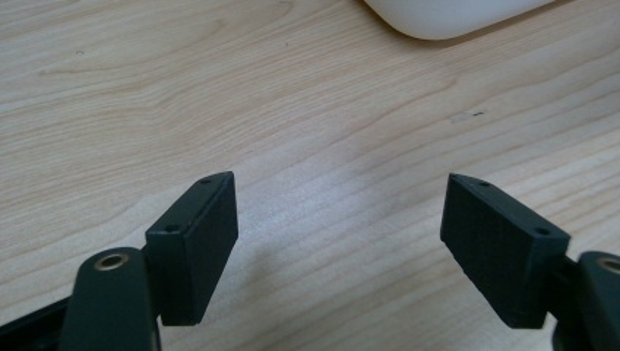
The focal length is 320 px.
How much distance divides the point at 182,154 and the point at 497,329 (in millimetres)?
138

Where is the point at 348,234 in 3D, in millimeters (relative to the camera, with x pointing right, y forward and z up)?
(15, 122, -23)

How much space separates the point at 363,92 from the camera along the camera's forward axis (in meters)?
0.15

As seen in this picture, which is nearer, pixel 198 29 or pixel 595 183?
pixel 595 183

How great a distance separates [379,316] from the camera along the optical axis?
0.11 metres

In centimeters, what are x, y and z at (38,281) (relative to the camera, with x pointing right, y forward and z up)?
(-9.9, 11.5, -3.9)

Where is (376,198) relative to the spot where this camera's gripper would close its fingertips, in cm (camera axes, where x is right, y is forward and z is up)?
(1.7, 1.5, -0.2)

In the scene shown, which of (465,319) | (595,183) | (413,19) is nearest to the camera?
(465,319)

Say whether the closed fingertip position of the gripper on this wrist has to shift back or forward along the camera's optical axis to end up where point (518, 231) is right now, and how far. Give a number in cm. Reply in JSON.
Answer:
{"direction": "back", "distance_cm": 4.6}

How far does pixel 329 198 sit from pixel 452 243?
0.05m

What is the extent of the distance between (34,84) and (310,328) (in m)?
0.18

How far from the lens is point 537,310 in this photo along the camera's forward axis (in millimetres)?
68

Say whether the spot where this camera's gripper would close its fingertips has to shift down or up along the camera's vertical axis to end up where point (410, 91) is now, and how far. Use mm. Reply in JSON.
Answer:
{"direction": "up", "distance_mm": 49}

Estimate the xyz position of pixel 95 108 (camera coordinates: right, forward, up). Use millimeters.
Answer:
(-103, 152, 32)

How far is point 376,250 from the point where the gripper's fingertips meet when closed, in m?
0.03

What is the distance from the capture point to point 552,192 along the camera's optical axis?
127 millimetres

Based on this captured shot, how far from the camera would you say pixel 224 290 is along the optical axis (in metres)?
0.11

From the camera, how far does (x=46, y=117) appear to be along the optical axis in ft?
0.49

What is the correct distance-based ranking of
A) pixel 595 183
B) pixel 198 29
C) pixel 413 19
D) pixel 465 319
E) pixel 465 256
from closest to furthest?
1. pixel 465 256
2. pixel 465 319
3. pixel 595 183
4. pixel 413 19
5. pixel 198 29

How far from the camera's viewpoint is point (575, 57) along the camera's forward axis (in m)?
0.16

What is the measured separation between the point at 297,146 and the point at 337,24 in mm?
84

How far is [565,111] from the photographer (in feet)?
0.48

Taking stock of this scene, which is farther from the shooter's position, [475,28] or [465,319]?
[475,28]

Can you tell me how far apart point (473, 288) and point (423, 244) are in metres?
0.02

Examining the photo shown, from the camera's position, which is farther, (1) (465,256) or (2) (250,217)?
(2) (250,217)

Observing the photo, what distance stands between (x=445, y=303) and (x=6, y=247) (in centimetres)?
16.4

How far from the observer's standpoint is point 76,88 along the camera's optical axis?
0.518ft
